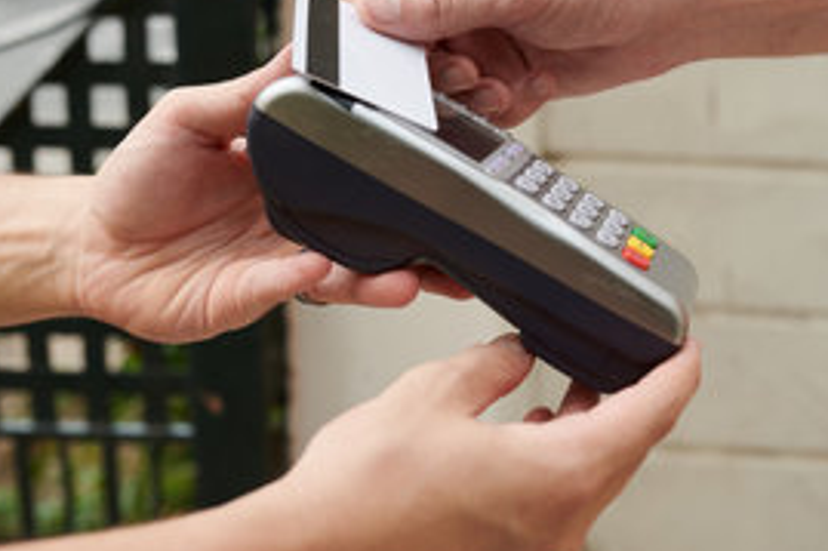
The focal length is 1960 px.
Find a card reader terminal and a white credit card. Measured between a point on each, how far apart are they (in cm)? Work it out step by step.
Card reader terminal: pixel (472, 226), depth: about 69.7 cm
White credit card: pixel (358, 56), depth: about 74.7 cm
Gap across the image: about 7.9 cm
Depth gap = 74.7 - 69.7 = 5.0 cm
Total distance = sqrt(gap across the image^2 + depth gap^2) = sqrt(7.9^2 + 5.0^2) = 9.3 cm
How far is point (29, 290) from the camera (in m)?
0.830
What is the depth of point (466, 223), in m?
0.698
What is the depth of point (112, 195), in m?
0.814
